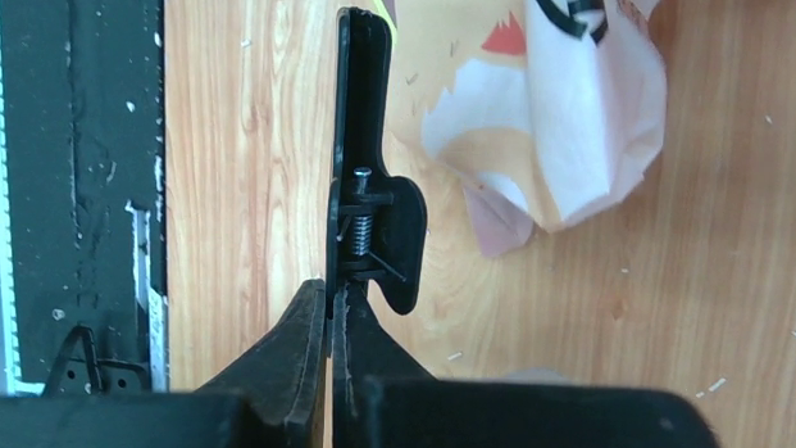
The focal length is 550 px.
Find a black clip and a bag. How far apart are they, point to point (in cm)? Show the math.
Black clip: at (376, 221), depth ≈ 13.6 cm
Bag: at (550, 8), depth ≈ 12.3 cm
Difference in the image plane ≈ 6.1 cm
Depth difference = 13.6 - 12.3 = 1.3 cm
Total distance = √(difference in the image plane² + depth difference²) = √(6.1² + 1.3²) = 6.2 cm
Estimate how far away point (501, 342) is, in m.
0.297
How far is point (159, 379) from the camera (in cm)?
36.2
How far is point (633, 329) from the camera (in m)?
0.278
